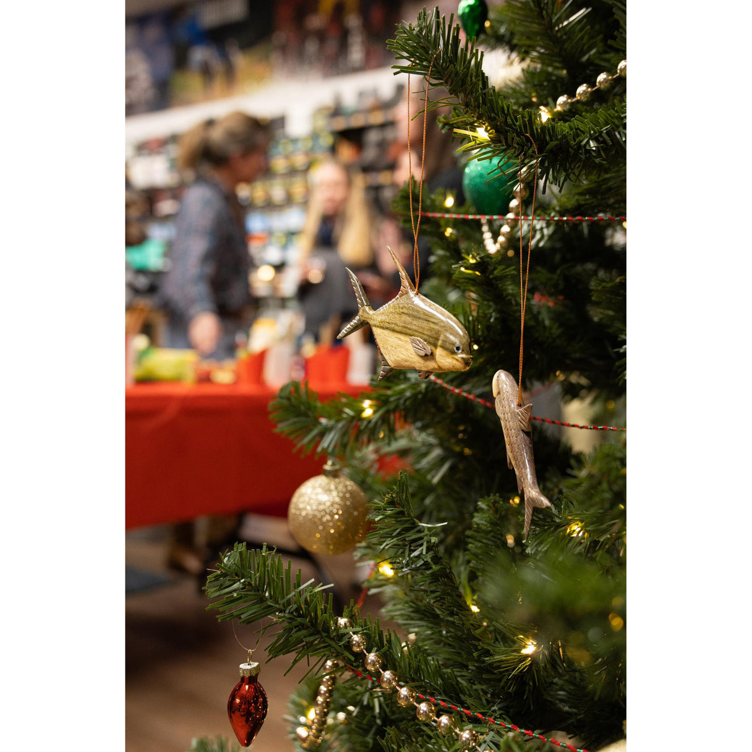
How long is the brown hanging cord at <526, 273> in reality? 0.17 m.
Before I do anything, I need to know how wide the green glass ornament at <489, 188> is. 0.04 m.
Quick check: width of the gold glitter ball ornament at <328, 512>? 0.07 m.
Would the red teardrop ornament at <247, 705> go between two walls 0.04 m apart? Yes.
